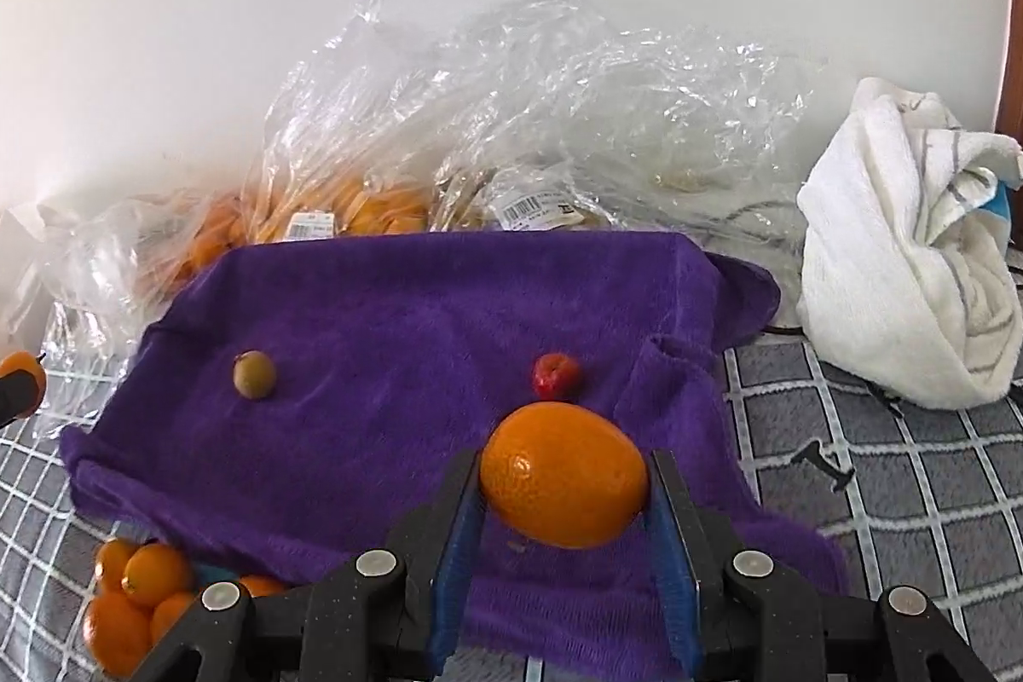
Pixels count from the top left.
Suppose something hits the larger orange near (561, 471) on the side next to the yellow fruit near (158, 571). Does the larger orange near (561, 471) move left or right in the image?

right

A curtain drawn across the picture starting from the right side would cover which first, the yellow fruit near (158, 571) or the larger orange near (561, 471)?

the larger orange

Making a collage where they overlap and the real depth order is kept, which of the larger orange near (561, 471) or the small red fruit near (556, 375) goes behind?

the small red fruit

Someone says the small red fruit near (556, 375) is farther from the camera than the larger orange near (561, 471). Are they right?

yes

